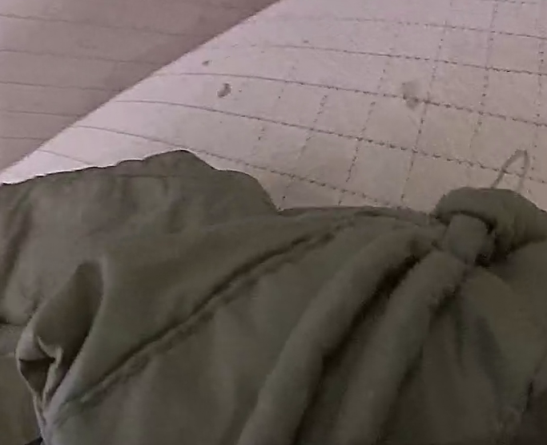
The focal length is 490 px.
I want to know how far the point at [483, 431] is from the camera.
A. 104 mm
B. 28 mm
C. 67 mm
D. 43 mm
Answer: C.
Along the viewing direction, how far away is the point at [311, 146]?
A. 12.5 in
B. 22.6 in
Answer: A.
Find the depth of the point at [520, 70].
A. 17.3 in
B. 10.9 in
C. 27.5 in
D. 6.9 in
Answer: B.
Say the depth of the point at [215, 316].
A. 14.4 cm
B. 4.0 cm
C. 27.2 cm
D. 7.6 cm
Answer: D.
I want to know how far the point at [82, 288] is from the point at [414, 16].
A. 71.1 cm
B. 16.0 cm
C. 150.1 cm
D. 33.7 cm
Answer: D.
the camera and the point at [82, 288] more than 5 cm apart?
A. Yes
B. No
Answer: A.
